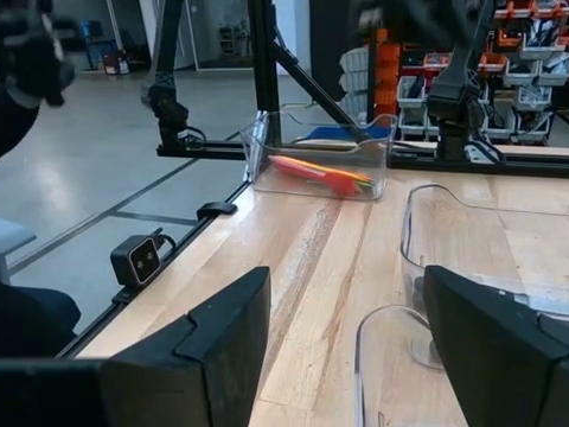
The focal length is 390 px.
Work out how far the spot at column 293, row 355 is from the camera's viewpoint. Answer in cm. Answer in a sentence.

The z-distance from the camera to the spot at column 293, row 355 is 34.7cm.

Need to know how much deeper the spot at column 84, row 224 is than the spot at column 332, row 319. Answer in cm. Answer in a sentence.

Relative to the camera, the spot at column 84, row 224 is deeper than the spot at column 332, row 319 by 215.0cm.

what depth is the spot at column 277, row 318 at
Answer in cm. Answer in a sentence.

Along the camera's viewing axis, the spot at column 277, row 318 is 39.3cm out.

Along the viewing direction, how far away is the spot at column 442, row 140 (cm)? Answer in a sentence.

The camera is separated from the spot at column 442, row 140 by 70.5cm.

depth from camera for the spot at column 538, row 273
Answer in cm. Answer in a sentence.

The range from the camera to the spot at column 538, row 273 is 42.0cm.

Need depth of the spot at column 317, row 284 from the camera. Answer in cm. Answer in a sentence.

In this image, the depth of the spot at column 317, row 284 is roughly 43.7cm.

